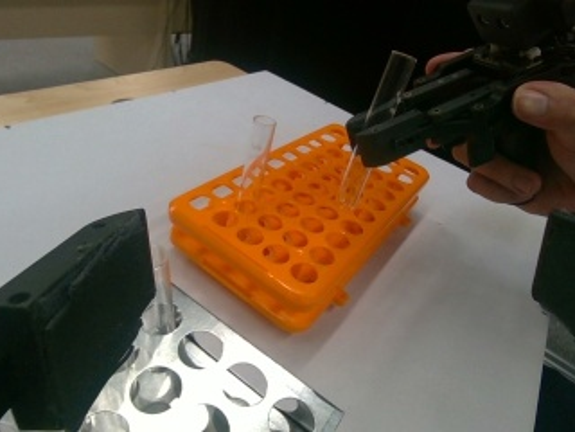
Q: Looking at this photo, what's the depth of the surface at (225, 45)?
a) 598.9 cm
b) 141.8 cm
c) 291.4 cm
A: b) 141.8 cm
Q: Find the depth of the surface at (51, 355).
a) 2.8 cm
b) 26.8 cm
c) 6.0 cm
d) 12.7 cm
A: c) 6.0 cm
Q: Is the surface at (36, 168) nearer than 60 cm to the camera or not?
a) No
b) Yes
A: b) Yes
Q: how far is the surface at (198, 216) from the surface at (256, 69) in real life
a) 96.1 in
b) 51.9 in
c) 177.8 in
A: b) 51.9 in
